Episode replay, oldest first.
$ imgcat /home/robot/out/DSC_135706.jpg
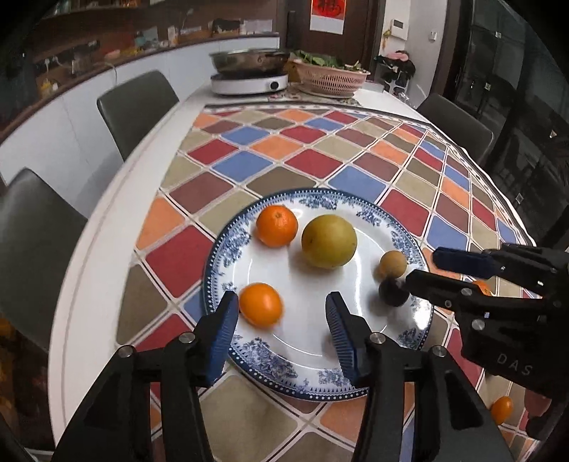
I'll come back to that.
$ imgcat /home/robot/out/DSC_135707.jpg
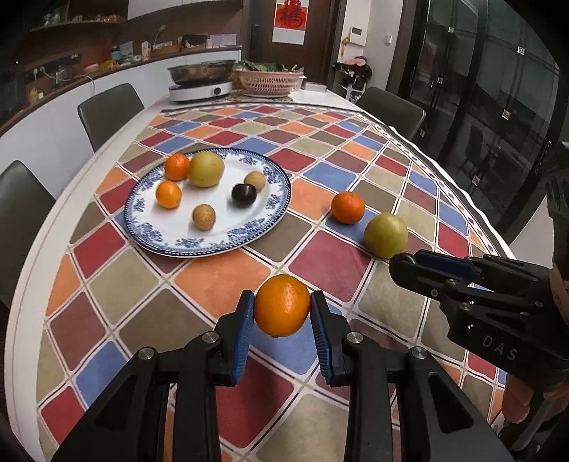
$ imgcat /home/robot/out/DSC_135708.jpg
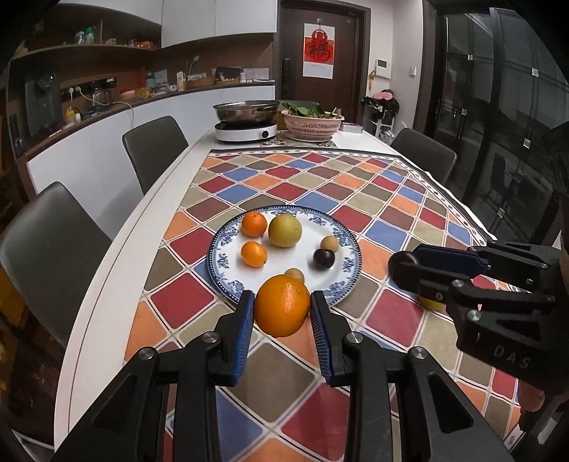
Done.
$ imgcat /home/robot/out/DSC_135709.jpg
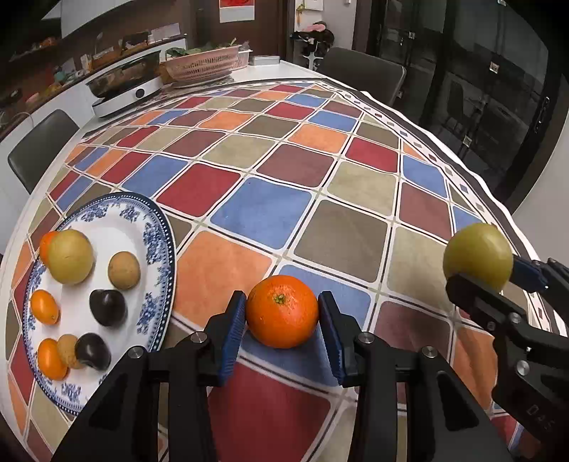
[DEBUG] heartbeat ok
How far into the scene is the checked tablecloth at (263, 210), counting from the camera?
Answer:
18.4 centimetres
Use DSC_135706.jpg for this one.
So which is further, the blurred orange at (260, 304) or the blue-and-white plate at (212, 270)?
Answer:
The blue-and-white plate
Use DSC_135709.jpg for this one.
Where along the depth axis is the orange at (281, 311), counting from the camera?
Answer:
10.1 centimetres
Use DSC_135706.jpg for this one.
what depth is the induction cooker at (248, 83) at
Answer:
48.5 centimetres
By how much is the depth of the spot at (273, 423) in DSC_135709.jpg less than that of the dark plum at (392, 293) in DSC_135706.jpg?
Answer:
7.0 centimetres
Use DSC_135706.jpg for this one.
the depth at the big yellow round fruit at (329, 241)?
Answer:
17.3 centimetres
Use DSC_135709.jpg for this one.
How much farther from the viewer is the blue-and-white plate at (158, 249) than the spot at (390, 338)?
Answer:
2.3 centimetres
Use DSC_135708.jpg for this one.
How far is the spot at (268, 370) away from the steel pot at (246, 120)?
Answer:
76.8 centimetres
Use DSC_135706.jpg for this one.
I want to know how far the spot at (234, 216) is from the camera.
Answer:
22.1 centimetres
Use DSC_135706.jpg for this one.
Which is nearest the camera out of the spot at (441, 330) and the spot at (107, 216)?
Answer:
The spot at (441, 330)
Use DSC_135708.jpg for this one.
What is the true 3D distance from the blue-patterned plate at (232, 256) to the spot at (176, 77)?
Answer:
224.0 centimetres
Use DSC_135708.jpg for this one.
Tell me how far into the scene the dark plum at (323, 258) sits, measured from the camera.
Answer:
28.1 centimetres
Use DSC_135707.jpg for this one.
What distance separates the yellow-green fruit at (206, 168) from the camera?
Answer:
24.7 centimetres
